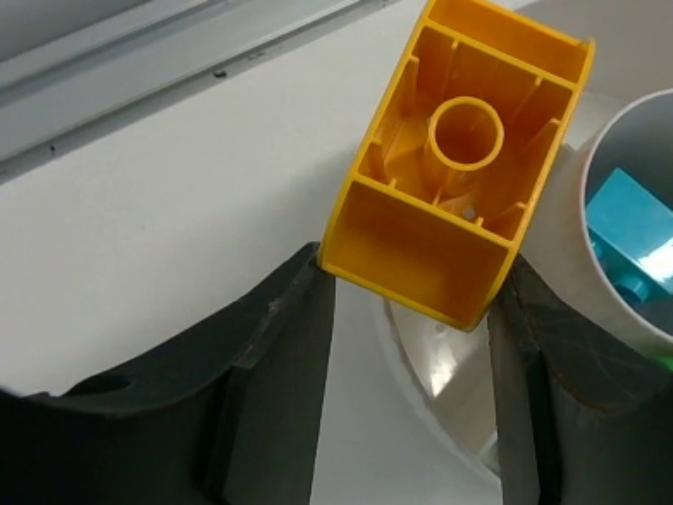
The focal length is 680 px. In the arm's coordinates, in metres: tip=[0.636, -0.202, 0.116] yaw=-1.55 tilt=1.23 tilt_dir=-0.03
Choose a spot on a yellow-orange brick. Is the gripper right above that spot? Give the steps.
Yellow-orange brick: at (456, 169)
Going straight down, the gripper lands at: (408, 260)
Offset right in the picture ~ 0.006 m
Offset up in the picture ~ 0.011 m
Picture right, in the arm's axes = (cos(yaw), sin(yaw)) = (cos(-1.55), sin(-1.55)) = (0.021, -1.000)
Picture up, in the arm's axes = (-sin(yaw), cos(yaw)) = (1.000, 0.021)
Move = offset right * picture right + offset up * picture up = 0.006 * (0.021, -1.000) + 0.011 * (1.000, 0.021) = (0.011, -0.006) m
Goal = tip + move = (0.636, -0.202) + (0.011, -0.006) = (0.647, -0.208) m
Length of the move = sqrt(0.011**2 + (-0.006)**2) = 0.013 m
Lined up (within 0.02 m)? 0.013 < 0.02, so yes
